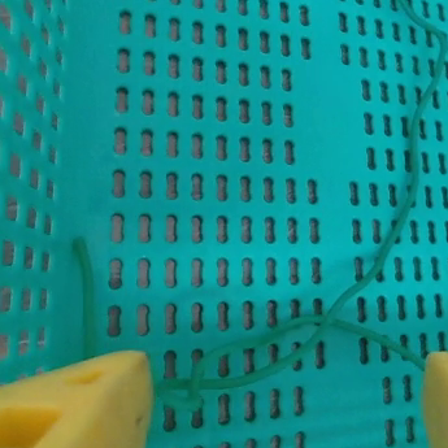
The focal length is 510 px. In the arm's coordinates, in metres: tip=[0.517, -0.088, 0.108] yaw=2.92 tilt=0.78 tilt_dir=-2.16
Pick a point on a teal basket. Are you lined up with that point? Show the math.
Teal basket: at (160, 69)
Where the gripper would land if it went straight down: (204, 352)
Offset right in the image ~ -0.020 m
Offset up in the image ~ 0.100 m
Image right, in the arm's axes = (cos(yaw), sin(yaw)) = (cos(2.92), sin(2.92)) = (-0.976, 0.220)
Image up, in the arm's axes = (-sin(yaw), cos(yaw)) = (-0.220, -0.976)
Move = offset right * image right + offset up * image up = -0.020 * (-0.976, 0.220) + 0.100 * (-0.220, -0.976) = (-0.002, -0.102) m
Goal = tip + move = (0.517, -0.088) + (-0.002, -0.102) = (0.515, -0.190) m
Distance to move = sqrt((-0.002)**2 + (-0.102)**2) = 0.102 m
Lined up (within 0.02 m)? 0.102 >= 0.02, so no
